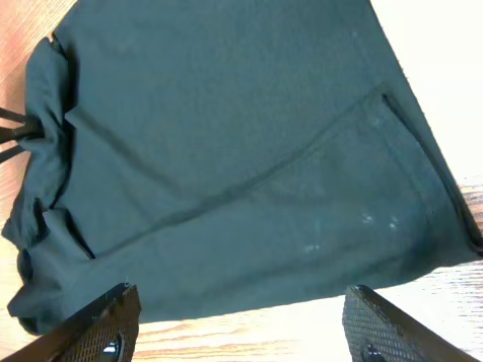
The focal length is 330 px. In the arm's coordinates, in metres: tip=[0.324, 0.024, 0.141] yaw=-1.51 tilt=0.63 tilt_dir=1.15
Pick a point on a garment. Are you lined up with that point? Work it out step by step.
Garment: at (239, 186)
Going straight down, the gripper lands at: (365, 206)
Offset right in the picture: about -0.103 m
Offset up in the picture: about 0.003 m
Picture right, in the arm's axes = (cos(yaw), sin(yaw)) = (cos(-1.51), sin(-1.51)) = (0.061, -0.998)
Picture up, in the arm's axes = (-sin(yaw), cos(yaw)) = (0.998, 0.061)
Move = offset right * picture right + offset up * picture up = -0.103 * (0.061, -0.998) + 0.003 * (0.998, 0.061) = (-0.003, 0.103) m
Goal = tip + move = (0.324, 0.024) + (-0.003, 0.103) = (0.321, 0.127) m
Length of the move = sqrt((-0.003)^2 + 0.103^2) = 0.103 m
Lined up (within 0.02 m)? 0.103 >= 0.02, so no
